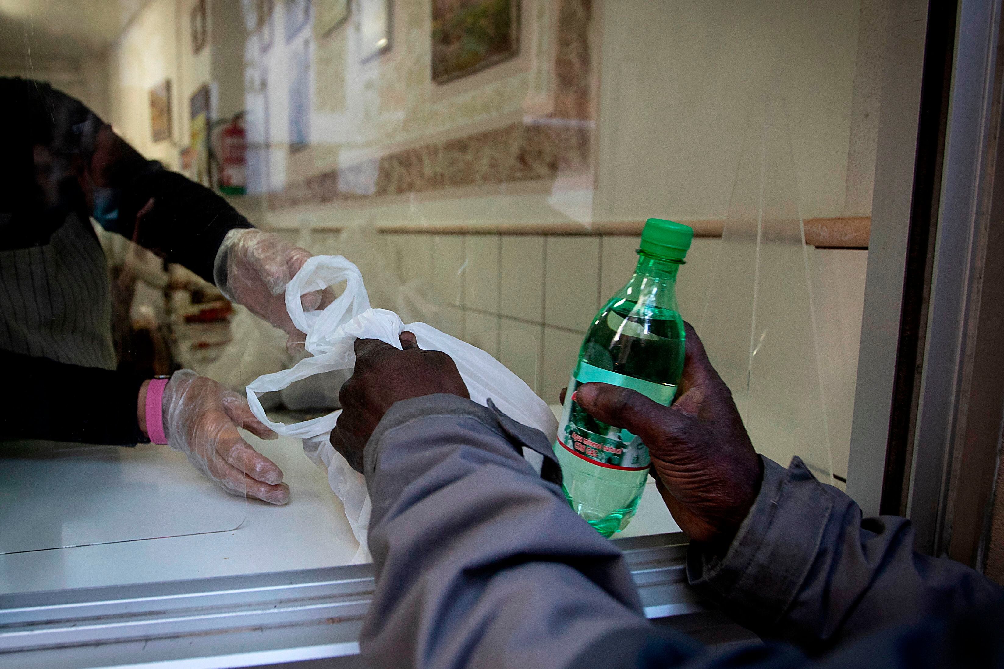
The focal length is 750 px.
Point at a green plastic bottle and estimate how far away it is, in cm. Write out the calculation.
Pixel: (626, 363)
Edges: (587, 519), (669, 222)
Size in pixels = √((669 − 587)² + (519 − 222)²) = 308 px
Physical size ≈ 25.3 cm
Distance = focal length × physical size / size in pixels = 750 × 25.3 / 308 = 61.6 cm
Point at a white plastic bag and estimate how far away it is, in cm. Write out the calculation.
Pixel: (340, 355)
Edges: (289, 316), (554, 433)
Size in pixels = √((554 − 289)² + (433 − 316)²) = 290 px
Physical size ≈ 24.7 cm
Distance = focal length × physical size / size in pixels = 750 × 24.7 / 290 = 63.9 cm
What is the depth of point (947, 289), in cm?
58.3
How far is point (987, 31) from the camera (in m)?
0.56
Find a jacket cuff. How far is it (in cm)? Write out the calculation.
Pixel: (449, 409)
Edges: (377, 425), (543, 433)
Size in pixels = √((543 − 377)² + (433 − 425)²) = 166 px
Physical size ≈ 10.9 cm
Distance = focal length × physical size / size in pixels = 750 × 10.9 / 166 = 49.2 cm
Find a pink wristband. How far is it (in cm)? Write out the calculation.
Pixel: (156, 410)
Edges: (156, 379), (156, 442)
Size in pixels = 442 − 379 = 63 px
Physical size ≈ 6.3 cm
Distance = focal length × physical size / size in pixels = 750 × 6.3 / 63 = 75.0 cm
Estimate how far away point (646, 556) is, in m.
0.58
